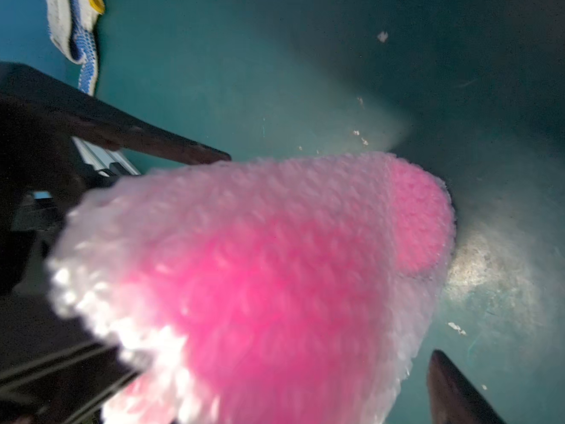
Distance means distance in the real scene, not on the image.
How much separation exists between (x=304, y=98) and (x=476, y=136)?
0.413 ft

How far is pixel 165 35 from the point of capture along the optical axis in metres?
0.318

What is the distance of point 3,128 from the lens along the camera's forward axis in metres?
0.121

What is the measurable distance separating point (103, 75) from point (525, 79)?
0.472m

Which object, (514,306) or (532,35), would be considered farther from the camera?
(514,306)

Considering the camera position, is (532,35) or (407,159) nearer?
(532,35)

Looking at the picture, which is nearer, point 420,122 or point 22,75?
point 22,75

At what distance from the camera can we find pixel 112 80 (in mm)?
412

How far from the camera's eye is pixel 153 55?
34.0cm

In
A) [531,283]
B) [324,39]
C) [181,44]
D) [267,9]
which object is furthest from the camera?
[181,44]

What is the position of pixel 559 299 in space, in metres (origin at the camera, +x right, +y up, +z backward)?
(0.156, -0.046, -0.139)

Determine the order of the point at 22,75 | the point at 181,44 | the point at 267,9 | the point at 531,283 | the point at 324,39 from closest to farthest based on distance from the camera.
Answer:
the point at 22,75 < the point at 531,283 < the point at 324,39 < the point at 267,9 < the point at 181,44

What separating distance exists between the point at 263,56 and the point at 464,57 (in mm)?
152

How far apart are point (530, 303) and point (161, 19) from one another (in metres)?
0.392

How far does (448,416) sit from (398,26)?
0.614 ft

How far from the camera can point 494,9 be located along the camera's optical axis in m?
0.135

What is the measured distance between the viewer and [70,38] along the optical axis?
0.445m

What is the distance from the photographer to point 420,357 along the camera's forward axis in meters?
0.205

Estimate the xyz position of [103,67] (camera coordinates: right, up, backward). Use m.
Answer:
(-0.230, 0.176, -0.421)

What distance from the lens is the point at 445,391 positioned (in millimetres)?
79

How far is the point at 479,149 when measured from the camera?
152 millimetres

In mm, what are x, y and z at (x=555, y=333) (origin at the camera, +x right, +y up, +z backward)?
(159, -66, -143)
